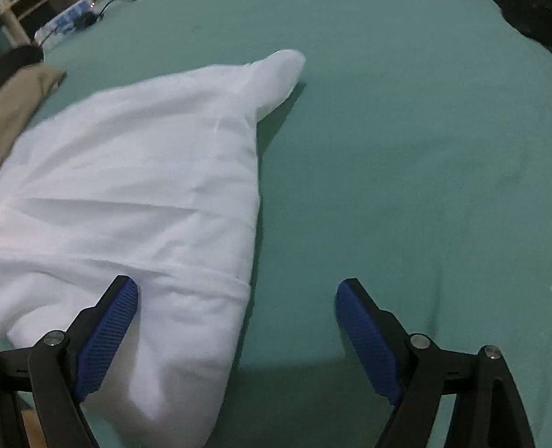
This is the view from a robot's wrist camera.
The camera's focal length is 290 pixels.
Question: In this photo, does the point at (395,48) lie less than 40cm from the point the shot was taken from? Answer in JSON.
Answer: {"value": true}

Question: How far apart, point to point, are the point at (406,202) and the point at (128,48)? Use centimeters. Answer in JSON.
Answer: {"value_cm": 40.5}

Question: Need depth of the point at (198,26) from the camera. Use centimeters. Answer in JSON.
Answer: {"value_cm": 30.5}

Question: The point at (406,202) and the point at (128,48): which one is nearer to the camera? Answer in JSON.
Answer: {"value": "point at (406,202)"}

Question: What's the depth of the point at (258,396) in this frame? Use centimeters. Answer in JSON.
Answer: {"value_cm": 11.5}

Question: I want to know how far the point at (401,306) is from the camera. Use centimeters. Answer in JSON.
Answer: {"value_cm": 12.6}

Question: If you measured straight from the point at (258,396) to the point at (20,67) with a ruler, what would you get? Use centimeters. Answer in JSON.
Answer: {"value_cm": 52.3}

